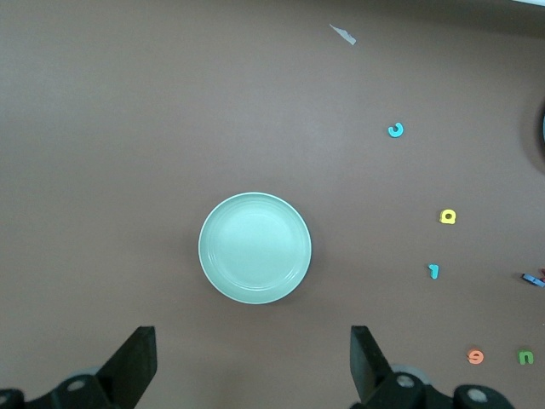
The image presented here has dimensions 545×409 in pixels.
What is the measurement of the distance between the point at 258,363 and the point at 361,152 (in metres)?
0.431

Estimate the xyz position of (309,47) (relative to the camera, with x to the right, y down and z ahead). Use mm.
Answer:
(59, -277, 564)

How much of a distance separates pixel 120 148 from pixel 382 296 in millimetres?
547

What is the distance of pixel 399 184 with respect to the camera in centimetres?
57.8

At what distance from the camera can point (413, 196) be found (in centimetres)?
57.9

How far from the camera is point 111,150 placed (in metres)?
0.596

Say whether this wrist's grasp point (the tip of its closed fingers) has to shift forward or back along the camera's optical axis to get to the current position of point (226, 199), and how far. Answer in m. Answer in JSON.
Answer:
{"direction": "forward", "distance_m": 0.403}

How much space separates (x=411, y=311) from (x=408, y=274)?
0.069m

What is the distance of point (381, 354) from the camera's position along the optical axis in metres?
0.123

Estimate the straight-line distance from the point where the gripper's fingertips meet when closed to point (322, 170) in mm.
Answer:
448

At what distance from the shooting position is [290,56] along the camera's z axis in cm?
56.7

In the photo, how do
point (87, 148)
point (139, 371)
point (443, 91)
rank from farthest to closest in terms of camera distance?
point (87, 148) > point (443, 91) > point (139, 371)

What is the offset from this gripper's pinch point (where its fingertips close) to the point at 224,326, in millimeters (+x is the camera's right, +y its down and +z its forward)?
(-85, 159, 451)

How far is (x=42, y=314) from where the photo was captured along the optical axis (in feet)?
2.068

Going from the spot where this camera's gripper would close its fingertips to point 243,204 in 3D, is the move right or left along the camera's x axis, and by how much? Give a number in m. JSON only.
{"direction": "left", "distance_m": 0.045}

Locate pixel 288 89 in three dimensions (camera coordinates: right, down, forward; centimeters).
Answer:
(2.3, -20.6, 57.3)

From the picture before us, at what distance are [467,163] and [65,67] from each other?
73.2 centimetres

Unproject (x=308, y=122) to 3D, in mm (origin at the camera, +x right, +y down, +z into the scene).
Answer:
(59, -150, 576)

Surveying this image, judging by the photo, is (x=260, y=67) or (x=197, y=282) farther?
(x=197, y=282)

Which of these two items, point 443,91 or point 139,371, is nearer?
point 139,371

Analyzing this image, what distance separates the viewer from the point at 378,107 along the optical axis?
0.568 metres

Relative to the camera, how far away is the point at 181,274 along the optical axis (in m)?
0.611

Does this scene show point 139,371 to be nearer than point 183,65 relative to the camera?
Yes

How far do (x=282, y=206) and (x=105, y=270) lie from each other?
0.355m

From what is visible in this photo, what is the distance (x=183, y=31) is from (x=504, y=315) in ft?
2.504

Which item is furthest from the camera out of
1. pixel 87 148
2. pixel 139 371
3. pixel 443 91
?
pixel 87 148

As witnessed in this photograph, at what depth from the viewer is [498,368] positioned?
1.962 feet
